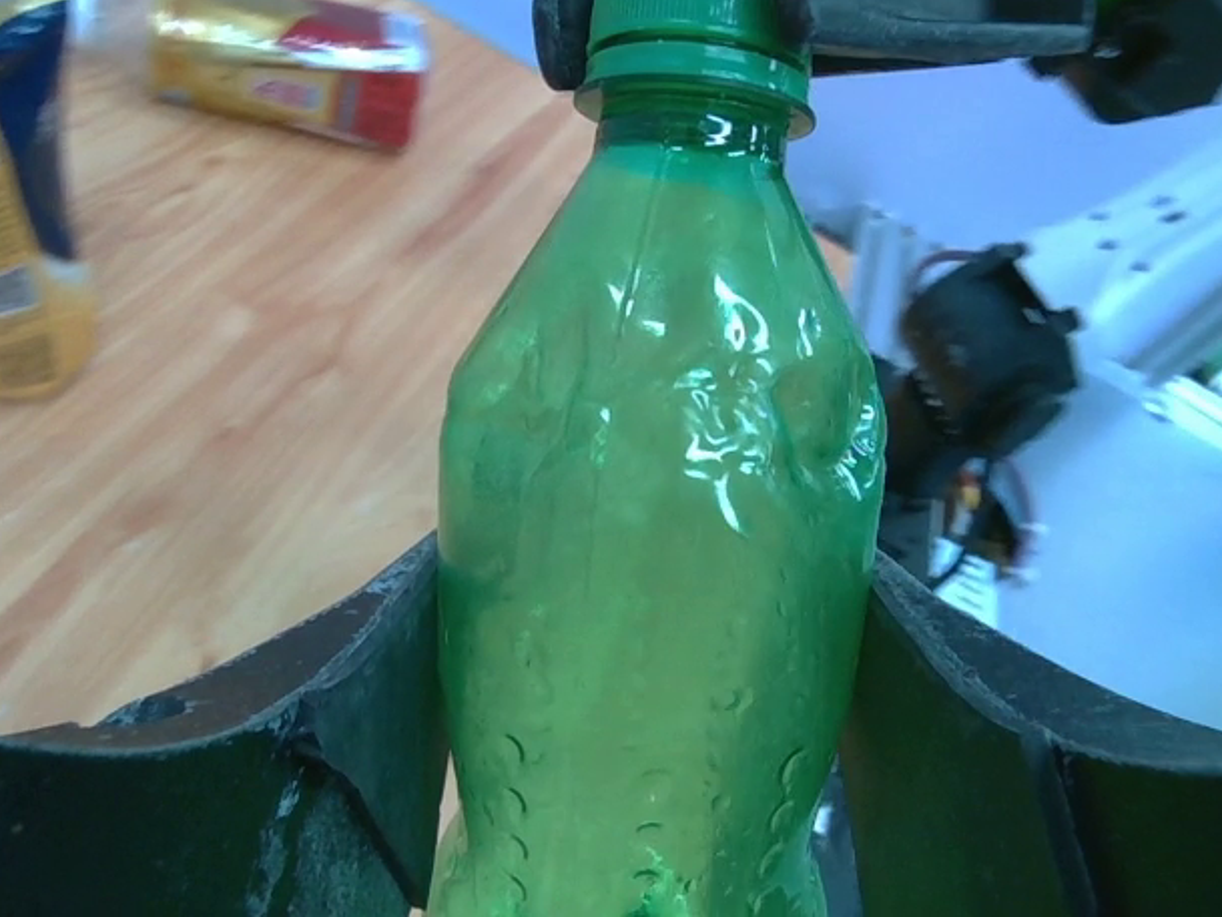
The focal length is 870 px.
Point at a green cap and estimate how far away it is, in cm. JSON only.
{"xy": [683, 13], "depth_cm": 10.1}
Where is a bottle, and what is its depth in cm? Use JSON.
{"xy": [665, 426], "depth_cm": 9.6}
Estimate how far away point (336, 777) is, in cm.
7.9
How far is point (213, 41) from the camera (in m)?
0.45
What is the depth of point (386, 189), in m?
0.51
